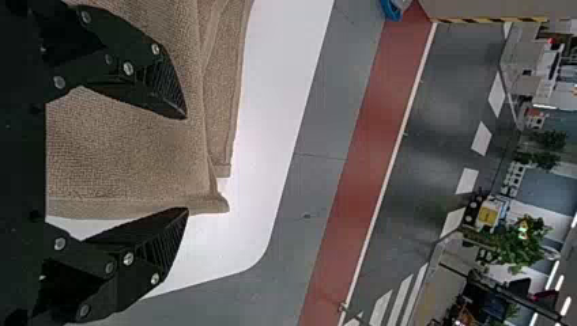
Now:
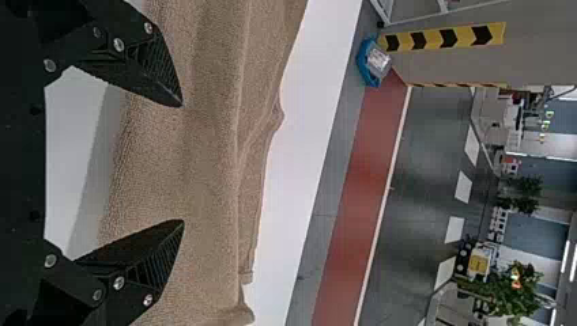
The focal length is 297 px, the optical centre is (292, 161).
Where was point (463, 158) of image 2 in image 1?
[485, 108]
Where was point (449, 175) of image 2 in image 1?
[468, 126]
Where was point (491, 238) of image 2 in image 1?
[504, 192]
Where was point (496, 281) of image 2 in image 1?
[502, 233]
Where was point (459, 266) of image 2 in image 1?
[467, 217]
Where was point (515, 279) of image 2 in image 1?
[522, 231]
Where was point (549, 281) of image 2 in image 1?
[556, 235]
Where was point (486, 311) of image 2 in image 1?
[489, 260]
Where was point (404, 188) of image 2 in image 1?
[419, 136]
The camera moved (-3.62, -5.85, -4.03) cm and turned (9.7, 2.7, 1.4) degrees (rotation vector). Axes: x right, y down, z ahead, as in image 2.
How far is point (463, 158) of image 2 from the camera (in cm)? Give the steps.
Match in image 1: (485, 108)
Lens distortion: small
With the camera's turn undone = (485, 108) rotated by (-9.7, -2.7, -1.4) degrees = (462, 155)
Shift in y = 155 - 158 = -3 px, too small to triangulate
Depth by eye ≈ 600.1 cm
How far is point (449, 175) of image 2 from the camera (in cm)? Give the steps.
Match in image 1: (468, 126)
Lens distortion: small
With the camera's turn undone = (468, 126) rotated by (-9.7, -2.7, -1.4) degrees = (448, 173)
Shift in y = 173 - 175 = -2 px, too small to triangulate
Depth by eye ≈ 523.3 cm
